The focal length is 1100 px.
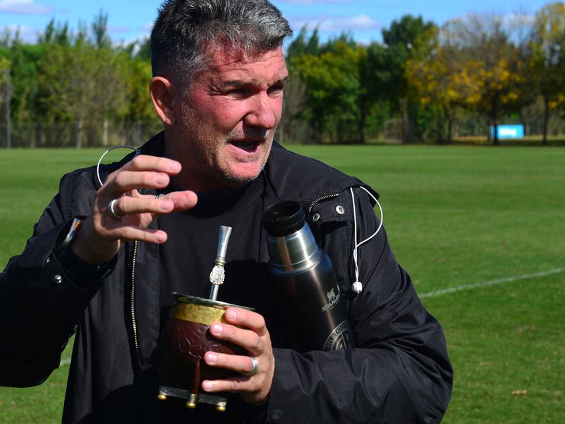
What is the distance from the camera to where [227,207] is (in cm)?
253

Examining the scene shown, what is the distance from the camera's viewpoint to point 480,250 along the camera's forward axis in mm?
13015

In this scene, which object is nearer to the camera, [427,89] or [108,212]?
[108,212]

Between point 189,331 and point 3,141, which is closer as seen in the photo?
point 189,331

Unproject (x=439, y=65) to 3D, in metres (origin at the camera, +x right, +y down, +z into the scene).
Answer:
(10.97, -10.18, 77.02)

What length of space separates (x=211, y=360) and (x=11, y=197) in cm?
2030

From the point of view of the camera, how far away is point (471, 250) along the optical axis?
42.7ft

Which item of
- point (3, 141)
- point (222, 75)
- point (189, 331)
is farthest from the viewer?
point (3, 141)

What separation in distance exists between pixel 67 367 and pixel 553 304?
4300 mm

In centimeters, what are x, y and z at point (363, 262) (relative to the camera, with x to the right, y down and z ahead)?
(18, 11, 242)

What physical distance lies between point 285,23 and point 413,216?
49.2 feet

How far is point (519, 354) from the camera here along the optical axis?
7566 mm

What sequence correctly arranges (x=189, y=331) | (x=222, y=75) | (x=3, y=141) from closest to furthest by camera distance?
1. (x=189, y=331)
2. (x=222, y=75)
3. (x=3, y=141)

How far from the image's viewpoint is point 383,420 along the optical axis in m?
2.30

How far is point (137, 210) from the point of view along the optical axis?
2.03m

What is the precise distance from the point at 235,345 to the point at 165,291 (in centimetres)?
53

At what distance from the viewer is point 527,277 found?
1091 cm

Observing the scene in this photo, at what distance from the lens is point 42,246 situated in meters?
2.25

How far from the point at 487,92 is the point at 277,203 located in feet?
243

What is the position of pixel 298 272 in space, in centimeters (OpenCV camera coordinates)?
(3, 12, 221)

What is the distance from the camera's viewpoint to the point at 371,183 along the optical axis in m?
24.6

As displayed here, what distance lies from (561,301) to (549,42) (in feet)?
219

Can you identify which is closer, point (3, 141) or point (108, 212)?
point (108, 212)
